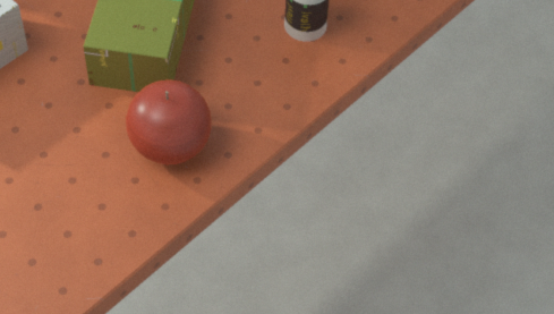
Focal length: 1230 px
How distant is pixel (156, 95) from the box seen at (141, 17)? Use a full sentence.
The distance of the box seen at (141, 17) from pixel (156, 95) is about 0.10 m.
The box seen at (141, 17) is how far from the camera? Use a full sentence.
Relative to the camera, the box seen at (141, 17) sits at a depth of 1.20 m.
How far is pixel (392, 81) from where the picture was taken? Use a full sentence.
The camera depth at pixel (392, 81) is 2.26 m.
